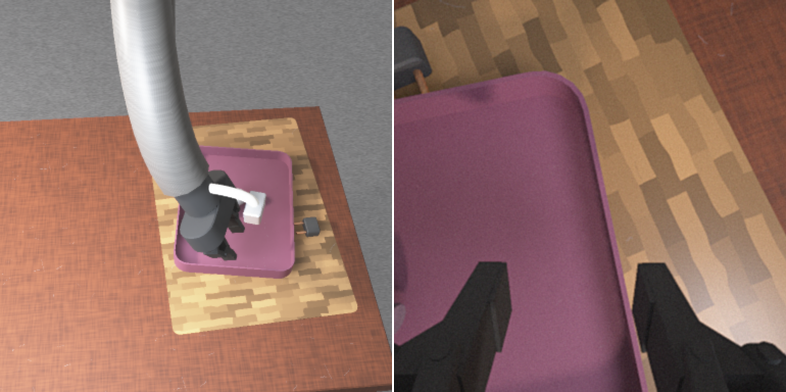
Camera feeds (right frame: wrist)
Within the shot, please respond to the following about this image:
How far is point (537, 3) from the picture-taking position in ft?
0.566

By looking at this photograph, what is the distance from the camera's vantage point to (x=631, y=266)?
16.0 cm

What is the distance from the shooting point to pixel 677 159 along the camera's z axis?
166 mm

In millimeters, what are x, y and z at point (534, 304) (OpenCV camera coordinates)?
(-31, 61, 154)

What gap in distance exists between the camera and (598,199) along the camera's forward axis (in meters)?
0.160

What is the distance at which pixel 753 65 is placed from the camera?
0.568ft

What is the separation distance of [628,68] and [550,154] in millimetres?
71

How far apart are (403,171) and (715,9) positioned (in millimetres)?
213

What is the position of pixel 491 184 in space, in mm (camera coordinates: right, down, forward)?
(-58, -7, 159)

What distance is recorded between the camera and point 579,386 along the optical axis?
151mm

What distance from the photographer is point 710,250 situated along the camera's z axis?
16.2cm

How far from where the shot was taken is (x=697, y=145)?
16.7cm

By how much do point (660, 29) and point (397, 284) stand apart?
217 mm

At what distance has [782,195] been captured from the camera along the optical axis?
0.546ft

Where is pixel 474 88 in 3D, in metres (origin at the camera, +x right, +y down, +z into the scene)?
(-0.060, -0.056, 0.141)
